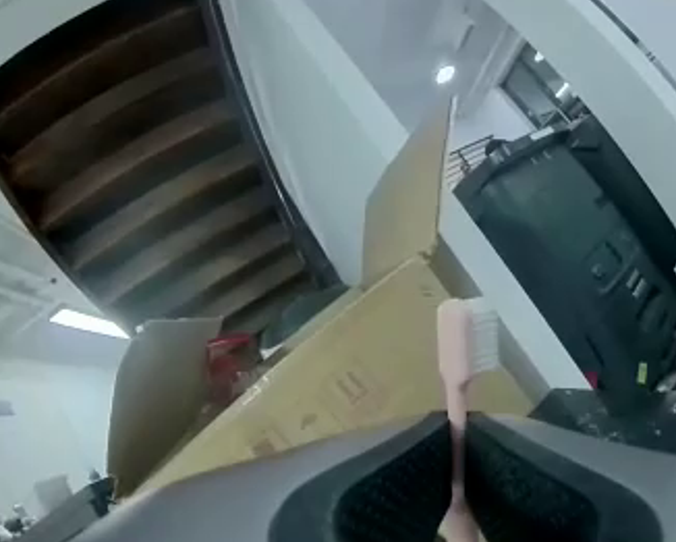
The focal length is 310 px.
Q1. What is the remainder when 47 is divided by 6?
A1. The remainder when 47 is divided by 6 is 5.

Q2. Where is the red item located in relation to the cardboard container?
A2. The red item is in the open cardboard box.

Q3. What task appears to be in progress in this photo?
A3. Moving a held toothbrush.

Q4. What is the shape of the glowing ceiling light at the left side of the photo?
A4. The light at the left is a long, narrow rectangle.

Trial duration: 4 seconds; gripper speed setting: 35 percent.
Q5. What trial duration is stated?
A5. The stated trial duration is 4 seconds.

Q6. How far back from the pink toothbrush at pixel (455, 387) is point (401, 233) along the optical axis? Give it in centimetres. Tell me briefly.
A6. The front-to-back separation from the pink toothbrush at pixel (455, 387) back to point (401, 233) is 42.6 cm.

